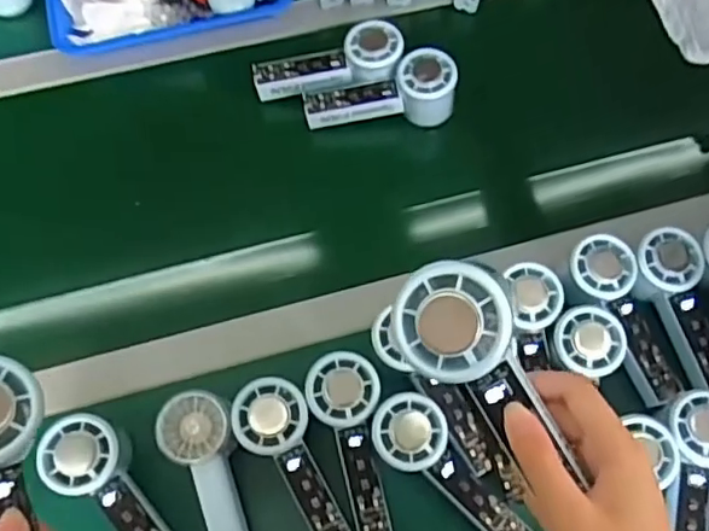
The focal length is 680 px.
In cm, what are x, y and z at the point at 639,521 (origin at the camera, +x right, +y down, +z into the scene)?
(13.1, 11.8, 30.9)

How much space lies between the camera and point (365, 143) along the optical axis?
0.719m

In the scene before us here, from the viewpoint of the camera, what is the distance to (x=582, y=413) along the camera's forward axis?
340 millimetres

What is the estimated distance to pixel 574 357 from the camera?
21.52 inches

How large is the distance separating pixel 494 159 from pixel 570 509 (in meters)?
0.642

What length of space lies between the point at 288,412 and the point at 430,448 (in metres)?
0.113

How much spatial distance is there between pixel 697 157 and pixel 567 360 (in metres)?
0.410

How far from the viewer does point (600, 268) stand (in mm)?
569

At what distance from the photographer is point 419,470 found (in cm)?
52.1

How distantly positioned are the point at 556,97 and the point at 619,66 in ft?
0.265

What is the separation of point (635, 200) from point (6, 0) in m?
0.759

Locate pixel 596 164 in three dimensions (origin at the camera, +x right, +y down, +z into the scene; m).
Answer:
(0.311, -0.130, 0.868)

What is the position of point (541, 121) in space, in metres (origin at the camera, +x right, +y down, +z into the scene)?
(0.241, -0.186, 0.873)

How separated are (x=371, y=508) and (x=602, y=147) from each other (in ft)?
1.837

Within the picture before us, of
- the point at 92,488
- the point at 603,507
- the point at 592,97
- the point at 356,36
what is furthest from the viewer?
the point at 592,97

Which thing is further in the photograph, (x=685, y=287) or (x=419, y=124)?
(x=419, y=124)

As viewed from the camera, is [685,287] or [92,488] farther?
[685,287]

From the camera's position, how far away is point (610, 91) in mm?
826

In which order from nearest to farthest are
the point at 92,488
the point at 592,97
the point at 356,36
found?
the point at 92,488
the point at 356,36
the point at 592,97

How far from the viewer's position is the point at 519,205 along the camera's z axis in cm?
90.7

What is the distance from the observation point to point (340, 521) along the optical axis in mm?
522

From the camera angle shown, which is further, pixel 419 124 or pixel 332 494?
pixel 419 124

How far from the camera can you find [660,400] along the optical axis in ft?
1.834
